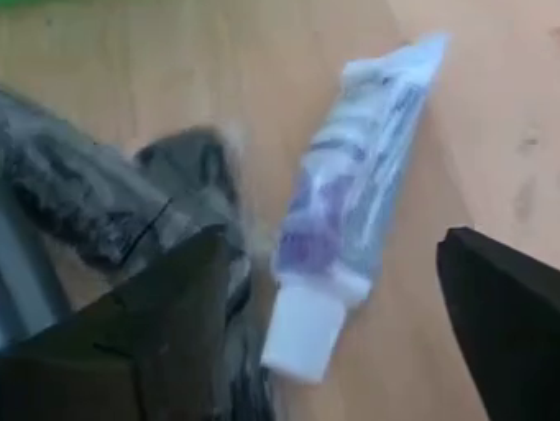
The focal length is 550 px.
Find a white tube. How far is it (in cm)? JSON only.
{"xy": [352, 199], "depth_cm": 13.4}
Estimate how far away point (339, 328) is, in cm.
12.8
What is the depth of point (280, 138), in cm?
16.9
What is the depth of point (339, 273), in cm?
12.6
